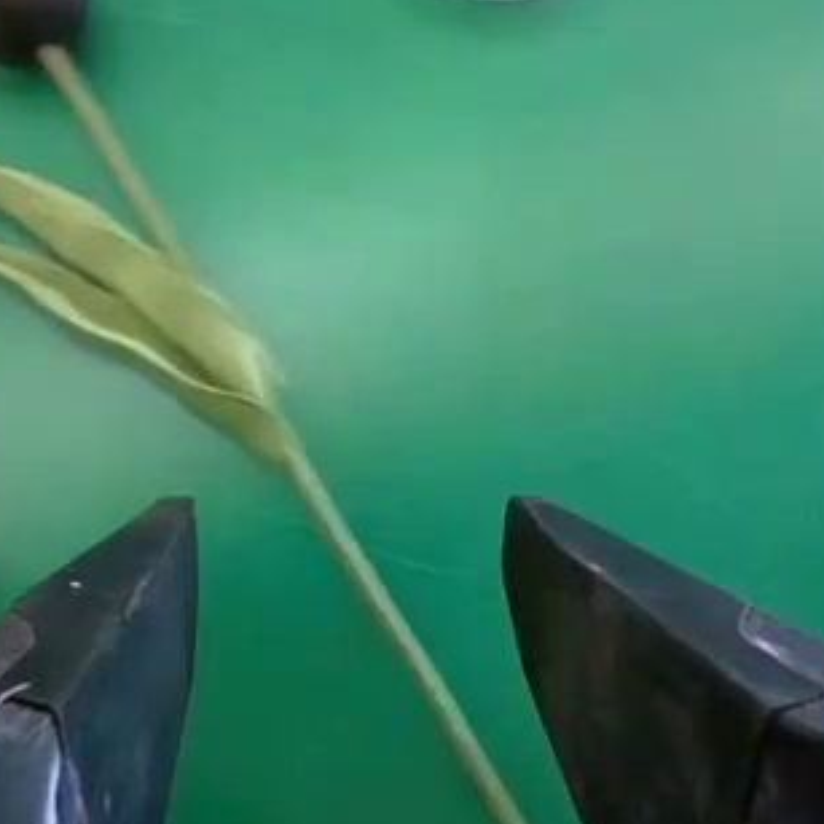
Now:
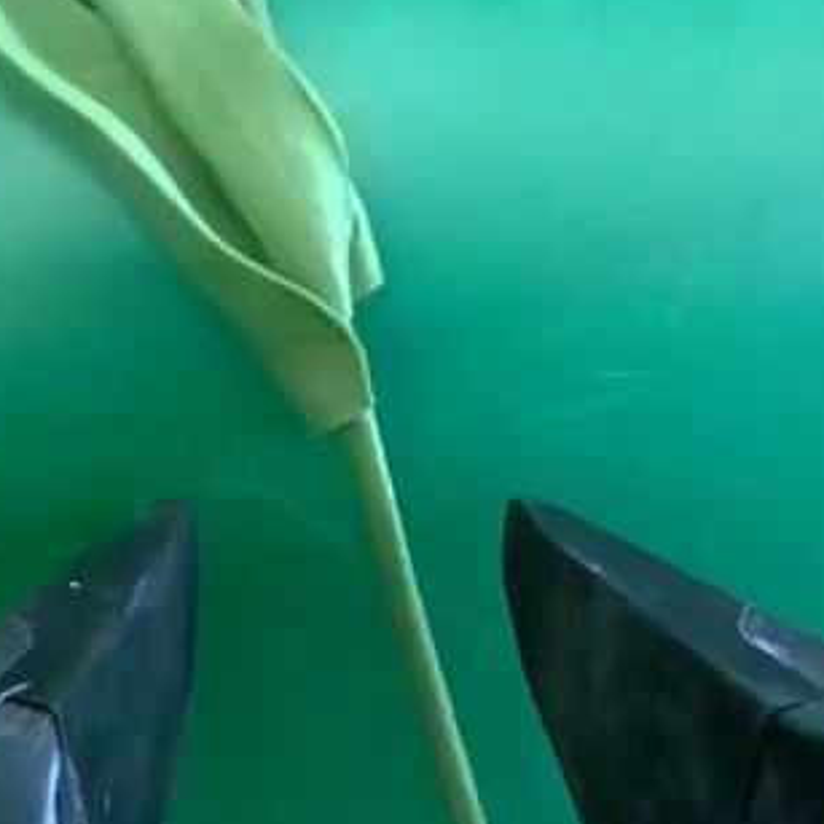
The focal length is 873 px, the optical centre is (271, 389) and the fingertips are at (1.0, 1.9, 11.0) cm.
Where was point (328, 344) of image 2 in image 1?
[258, 417]
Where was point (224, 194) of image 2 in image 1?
[193, 362]
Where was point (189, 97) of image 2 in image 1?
[165, 322]
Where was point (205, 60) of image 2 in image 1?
[170, 304]
